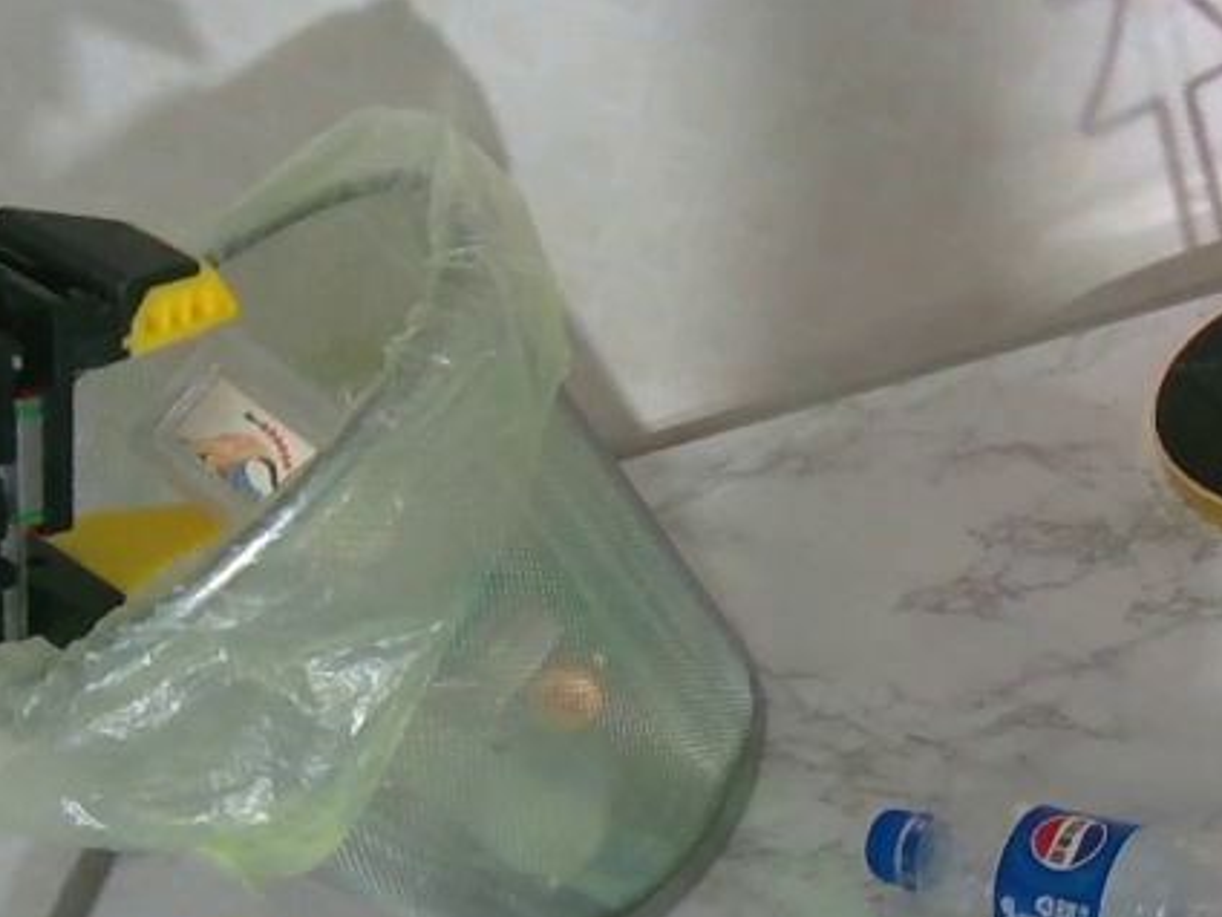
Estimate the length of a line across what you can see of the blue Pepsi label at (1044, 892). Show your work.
True span ≈ 3.9 cm
Edge pixels: (994, 884), (1102, 902)
Span in the image = √((1102 - 994)² + (902 - 884)²) = 109 px
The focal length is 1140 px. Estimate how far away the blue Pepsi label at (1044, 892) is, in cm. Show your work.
Distance = focal length × true span / span in the image = 1140 × 3.9 / 109 = 40.8 cm
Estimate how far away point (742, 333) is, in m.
0.696
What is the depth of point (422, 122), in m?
0.435
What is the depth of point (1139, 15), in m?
0.527
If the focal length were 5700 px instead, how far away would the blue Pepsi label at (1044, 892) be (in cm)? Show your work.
Distance = focal length × true span / span in the image = 5700 × 3.9 / 109 = 203.9 cm
